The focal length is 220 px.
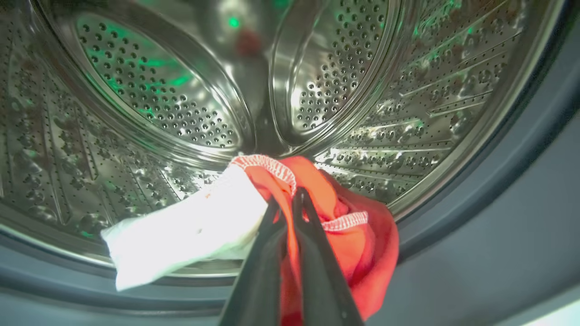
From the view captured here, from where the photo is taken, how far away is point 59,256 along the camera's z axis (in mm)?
146

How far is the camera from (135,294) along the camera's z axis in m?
0.16

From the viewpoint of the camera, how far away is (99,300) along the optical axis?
14.8 centimetres

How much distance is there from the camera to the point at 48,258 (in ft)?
0.46
